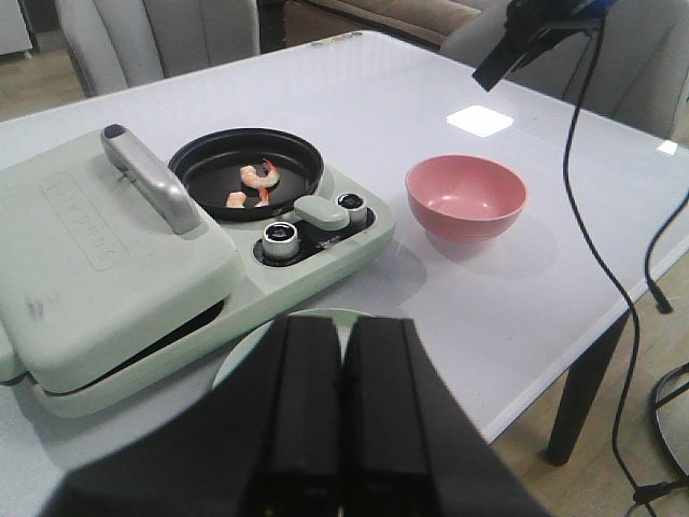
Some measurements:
Which of the surface at <312, 390> and the surface at <98, 281> is at the front, depth-wise?
The surface at <312, 390>.

camera to the surface at <363, 144> distance pls
(in inches)
31 inches.

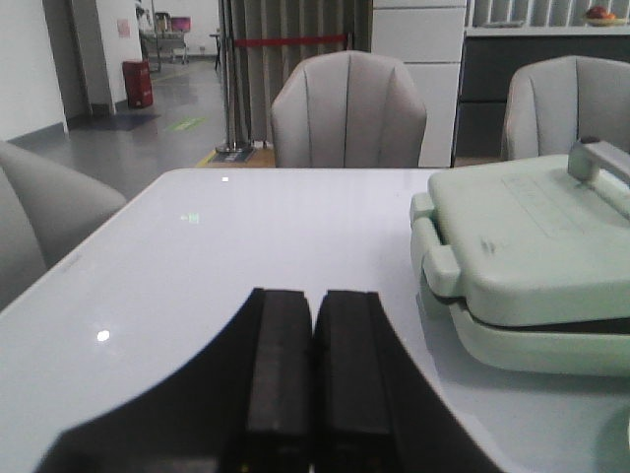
Which of the surface at <493, 287> and the surface at <298, 159> is at the front, depth-wise?
The surface at <493, 287>.

camera to the surface at <285, 359> distance pls
(in inches)
3 inches.

